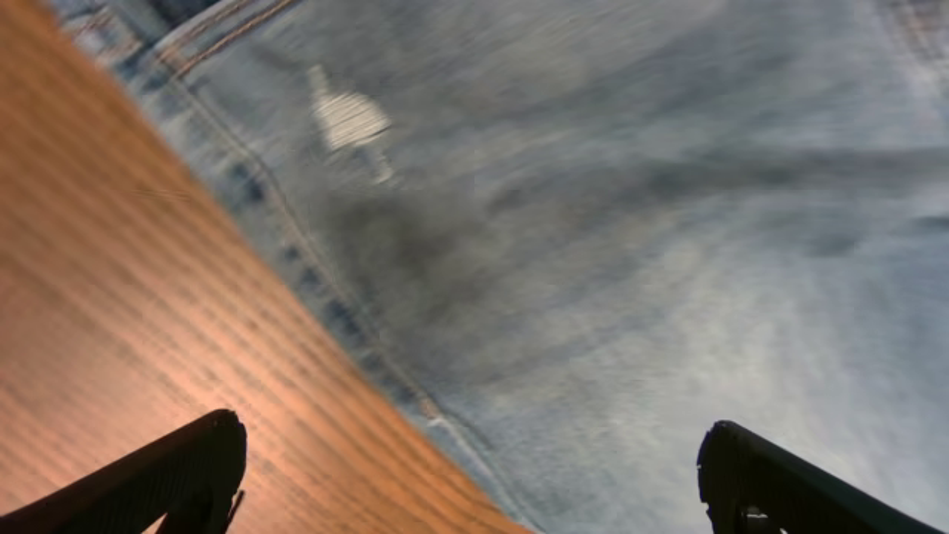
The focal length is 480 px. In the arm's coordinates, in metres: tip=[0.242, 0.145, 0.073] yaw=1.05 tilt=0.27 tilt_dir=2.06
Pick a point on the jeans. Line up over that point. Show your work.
Jeans: pixel (590, 200)
Where the gripper would land: (440, 311)
Error right in the image ≈ 0.054 m
Error up in the image ≈ 0.039 m
Image right, in the arm's axes = (cos(yaw), sin(yaw)) = (cos(1.05), sin(1.05)) = (0.498, 0.867)
Image up, in the arm's axes = (-sin(yaw), cos(yaw)) = (-0.867, 0.498)
Move = error right * image right + error up * image up = 0.054 * (0.498, 0.867) + 0.039 * (-0.867, 0.498) = (-0.007, 0.066) m
Target = tip + move = (0.242, 0.145) + (-0.007, 0.066) = (0.235, 0.211) m
Distance to move = sqrt((-0.007)^2 + 0.066^2) = 0.066 m
Lined up already (within 0.02 m)? 0.066 >= 0.02, so no
